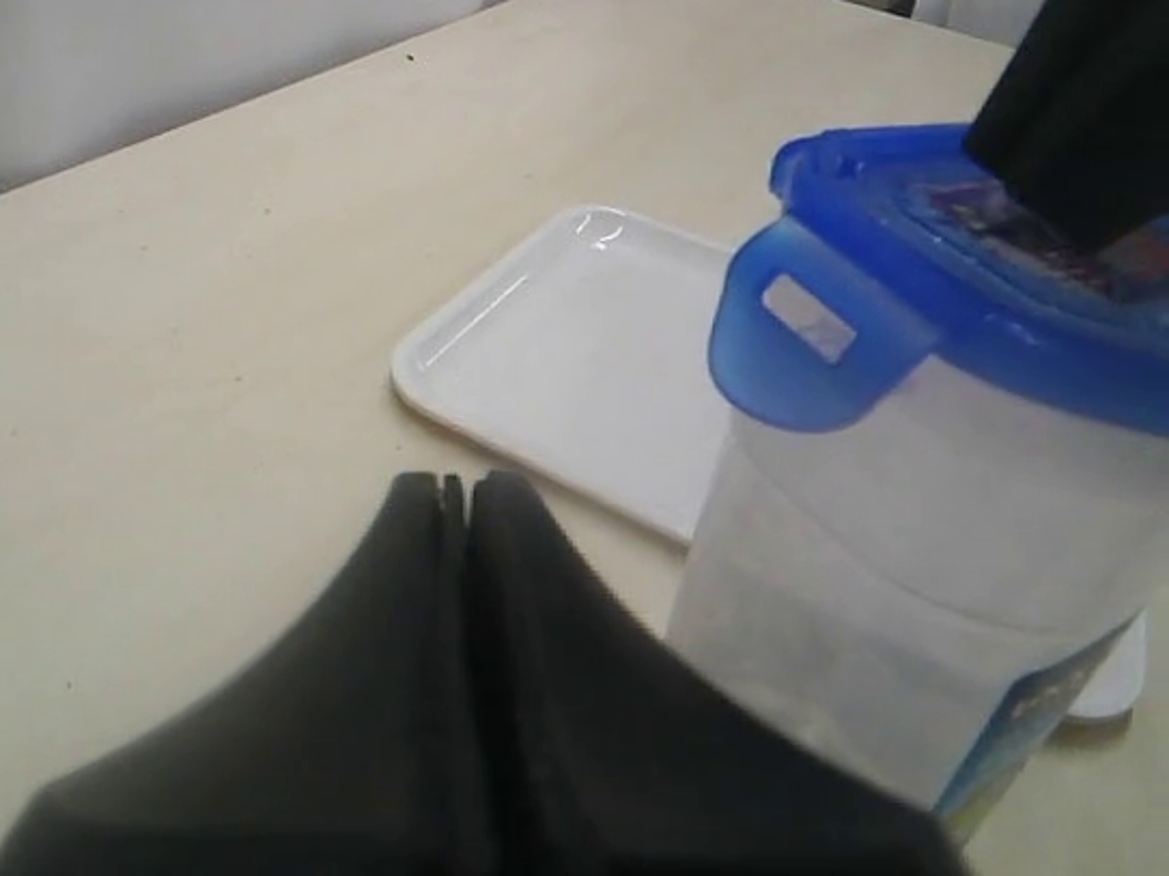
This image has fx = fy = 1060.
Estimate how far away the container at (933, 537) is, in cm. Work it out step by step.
Actual size: about 7.5 cm
Edges: (714, 335), (1147, 595)
Size in pixels = sqrt((1147 - 714)^2 + (595 - 335)^2) = 505 px
Distance = focal length * actual size / size in pixels = 1060 * 7.5 / 505 = 15.7 cm
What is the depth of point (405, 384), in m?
0.39
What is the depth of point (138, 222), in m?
0.47
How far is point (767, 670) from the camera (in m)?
0.19
